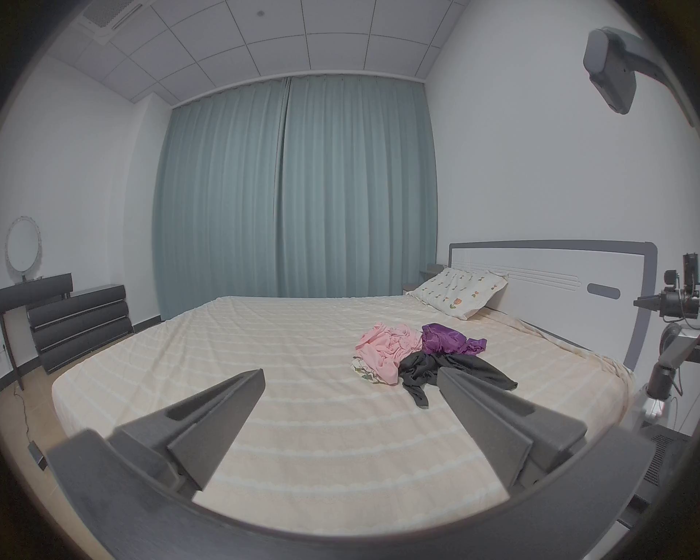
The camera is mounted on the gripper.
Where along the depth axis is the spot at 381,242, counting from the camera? 71.9 in
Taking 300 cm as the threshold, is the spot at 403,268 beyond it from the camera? No
